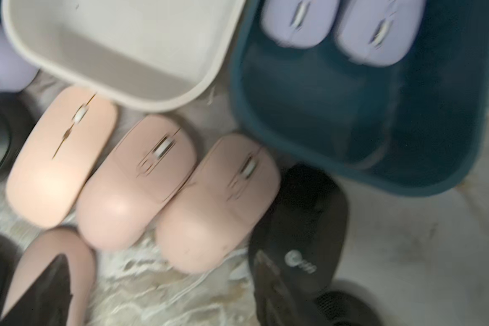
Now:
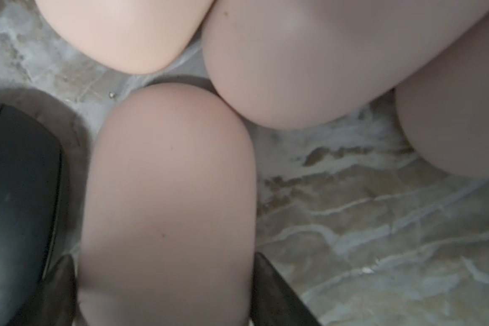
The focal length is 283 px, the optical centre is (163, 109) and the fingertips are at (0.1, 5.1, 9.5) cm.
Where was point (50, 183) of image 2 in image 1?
[0, 282]
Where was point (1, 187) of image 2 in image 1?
out of view
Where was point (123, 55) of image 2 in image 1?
[40, 218]
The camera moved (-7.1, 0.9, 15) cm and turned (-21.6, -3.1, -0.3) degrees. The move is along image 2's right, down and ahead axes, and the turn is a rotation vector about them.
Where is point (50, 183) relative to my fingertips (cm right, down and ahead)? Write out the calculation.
Same point in image 1: (0, 282)
Lens distortion: small, but non-square pixels can throw off triangulation
Estimated depth ≈ 9.5 cm
Right of the camera ≈ -3.8 cm
Down from the camera ≈ 2.3 cm
From the fingertips = (right, down, depth) - fingertips = (-3.8, 2.3, 9.5) - (0.1, 5.1, 9.5) = (-3.9, -2.8, 0.0) cm
Would closing now pinch that exact spot? no
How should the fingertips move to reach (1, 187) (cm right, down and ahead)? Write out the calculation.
Same point in image 1: out of view, so can't triangulate
Estimated depth ≈ 9.1 cm
Right of the camera ≈ -5.2 cm
Down from the camera ≈ 2.3 cm
From the fingertips = (right, down, depth) - fingertips = (-5.2, 2.3, 9.1) - (0.1, 5.1, 9.5) = (-5.3, -2.8, -0.4) cm
Would closing now pinch that exact spot? no
